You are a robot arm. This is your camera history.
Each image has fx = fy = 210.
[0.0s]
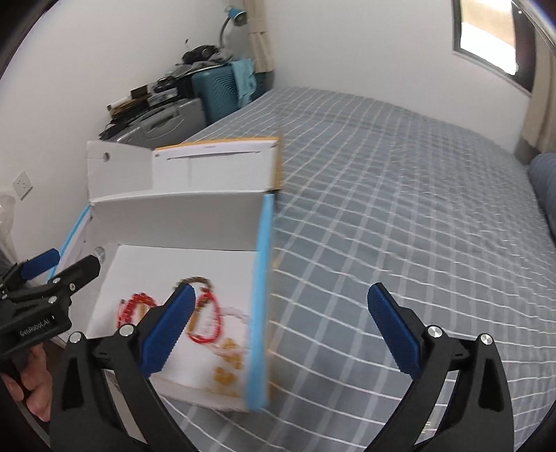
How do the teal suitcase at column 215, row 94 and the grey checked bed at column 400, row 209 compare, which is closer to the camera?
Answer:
the grey checked bed
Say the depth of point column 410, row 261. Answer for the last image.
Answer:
approximately 315 mm
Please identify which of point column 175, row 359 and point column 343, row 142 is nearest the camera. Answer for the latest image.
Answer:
point column 175, row 359
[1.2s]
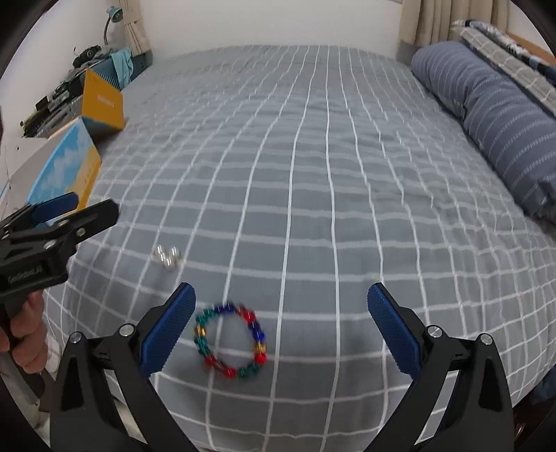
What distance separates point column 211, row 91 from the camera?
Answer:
approximately 527 mm
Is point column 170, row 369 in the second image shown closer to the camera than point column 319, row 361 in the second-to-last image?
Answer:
yes
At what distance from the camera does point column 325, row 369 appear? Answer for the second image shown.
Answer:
approximately 140 mm
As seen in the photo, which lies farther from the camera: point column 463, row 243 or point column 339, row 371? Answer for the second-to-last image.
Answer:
point column 463, row 243
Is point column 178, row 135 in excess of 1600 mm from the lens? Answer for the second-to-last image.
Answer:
no
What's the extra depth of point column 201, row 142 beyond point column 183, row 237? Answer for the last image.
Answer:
approximately 112 mm
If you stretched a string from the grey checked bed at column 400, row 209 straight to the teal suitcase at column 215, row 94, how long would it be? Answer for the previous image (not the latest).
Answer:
approximately 891 mm
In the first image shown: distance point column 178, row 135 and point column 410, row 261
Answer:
approximately 895 mm
